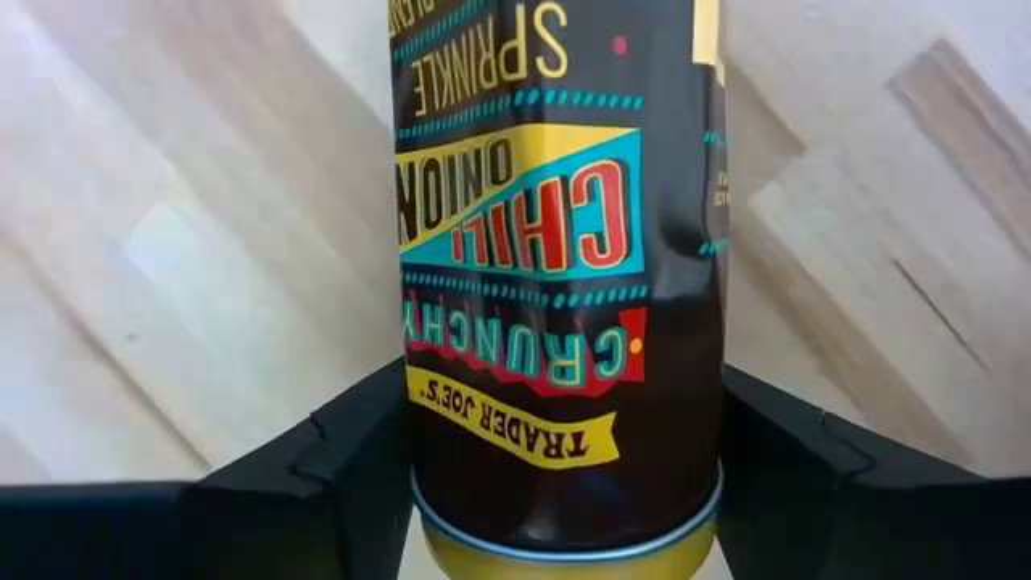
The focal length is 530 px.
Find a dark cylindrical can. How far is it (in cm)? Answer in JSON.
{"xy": [564, 198], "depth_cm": 6.2}
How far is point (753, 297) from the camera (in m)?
0.106
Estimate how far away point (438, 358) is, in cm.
7.6
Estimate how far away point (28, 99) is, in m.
0.127
